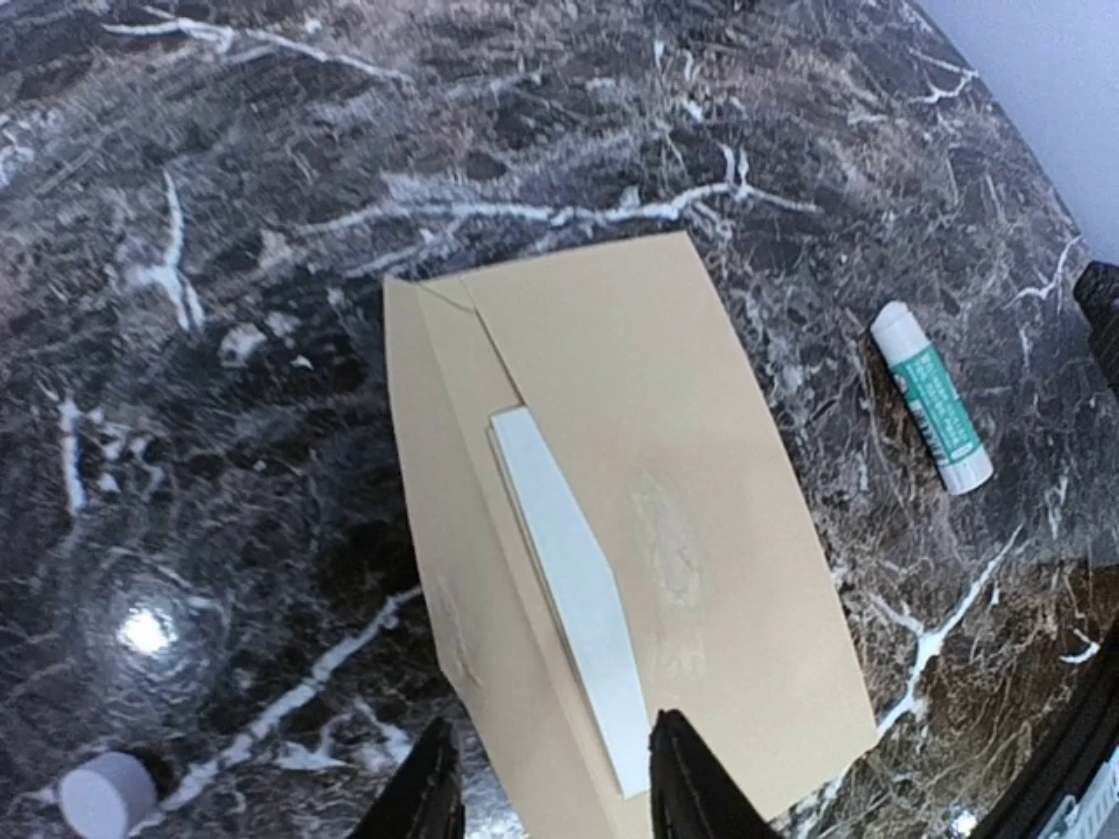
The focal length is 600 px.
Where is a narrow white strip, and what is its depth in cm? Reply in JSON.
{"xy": [572, 560], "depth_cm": 18.2}
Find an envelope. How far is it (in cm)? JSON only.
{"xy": [607, 339], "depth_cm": 20.6}
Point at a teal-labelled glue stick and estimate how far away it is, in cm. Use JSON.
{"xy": [918, 371], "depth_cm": 22.3}
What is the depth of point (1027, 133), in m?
0.38
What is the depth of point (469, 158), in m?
0.22
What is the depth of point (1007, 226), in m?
0.31
